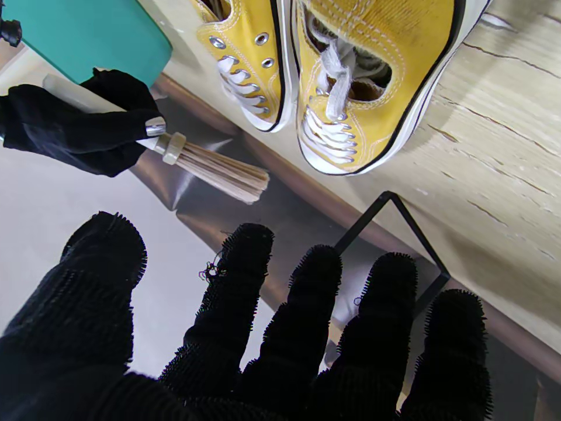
Estimate depth: the spot at pixel (523, 156). Use m. Roughly is fine. Format: JSON Answer: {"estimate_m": 0.19}
The spot at pixel (421, 17) further away than the spot at pixel (275, 297)? Format: JSON Answer: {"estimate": false}
From where the camera stands, is the spot at pixel (155, 187) or the spot at pixel (510, 383) closer? Format: JSON Answer: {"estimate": "spot at pixel (510, 383)"}
From this vantage point, how far off is the spot at pixel (534, 387)? Use m. Roughly is fine. Format: JSON Answer: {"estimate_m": 0.42}
Please report the distance between the lens and the spot at pixel (165, 208). Use m. Roughly is fine. Format: JSON Answer: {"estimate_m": 0.63}
Please give distance of the spot at pixel (523, 156) from the spot at pixel (534, 387). Use m. Roughly is fine. Format: JSON Answer: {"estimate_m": 0.39}
